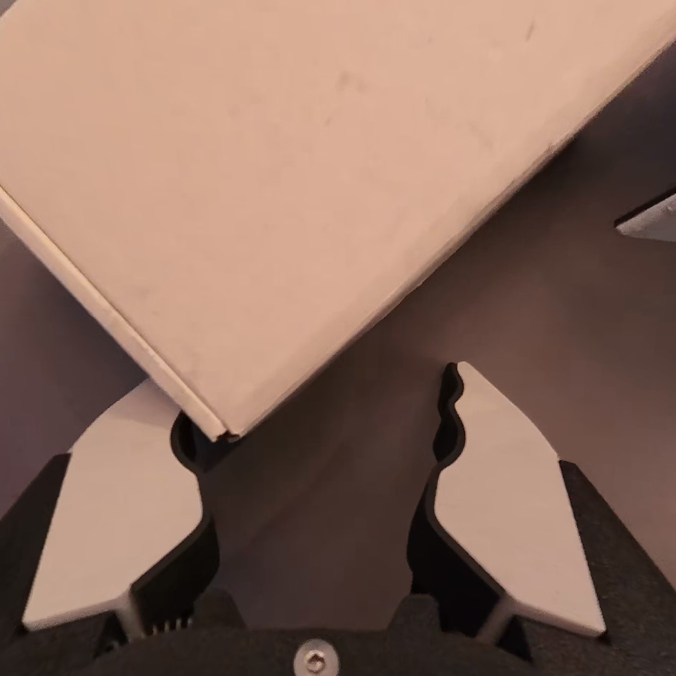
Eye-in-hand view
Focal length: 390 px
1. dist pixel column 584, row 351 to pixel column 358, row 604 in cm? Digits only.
12
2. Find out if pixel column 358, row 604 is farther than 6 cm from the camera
Yep
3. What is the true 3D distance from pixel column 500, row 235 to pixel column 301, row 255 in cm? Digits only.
9
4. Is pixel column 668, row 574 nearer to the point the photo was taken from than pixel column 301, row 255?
Nope
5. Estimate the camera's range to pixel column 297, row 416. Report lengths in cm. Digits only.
14
